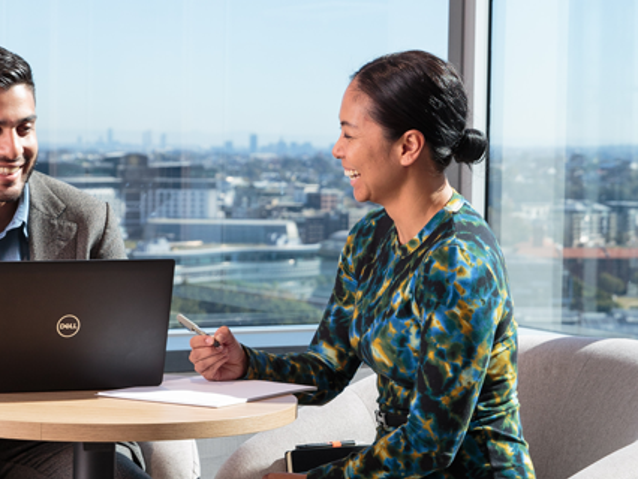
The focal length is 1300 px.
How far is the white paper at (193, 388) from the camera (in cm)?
205.7
